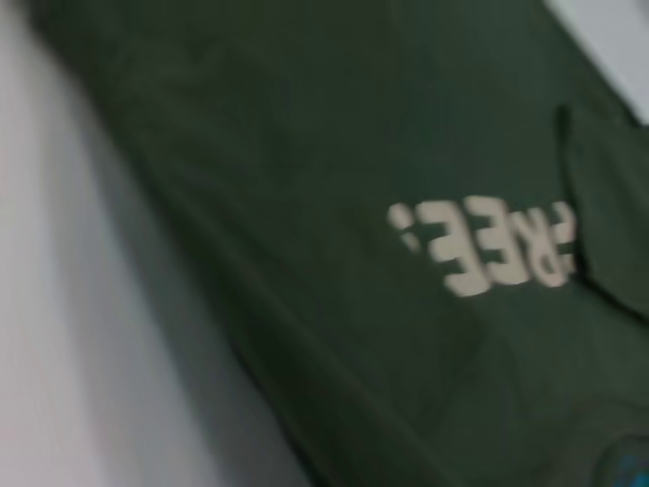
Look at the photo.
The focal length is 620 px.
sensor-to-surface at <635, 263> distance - 17 inches
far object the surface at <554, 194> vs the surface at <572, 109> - the surface at <572, 109>
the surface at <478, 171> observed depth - 15 inches
